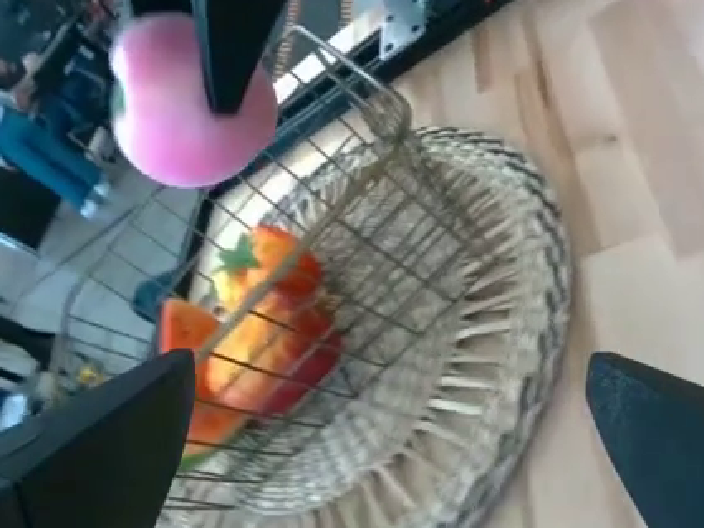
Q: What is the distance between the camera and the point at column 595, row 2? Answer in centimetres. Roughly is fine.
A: That's 39 cm.
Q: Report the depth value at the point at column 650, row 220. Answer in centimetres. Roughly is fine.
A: 28 cm, roughly.
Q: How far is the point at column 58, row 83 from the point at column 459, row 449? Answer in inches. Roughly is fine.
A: Roughly 185 in.
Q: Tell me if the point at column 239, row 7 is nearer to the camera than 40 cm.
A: yes
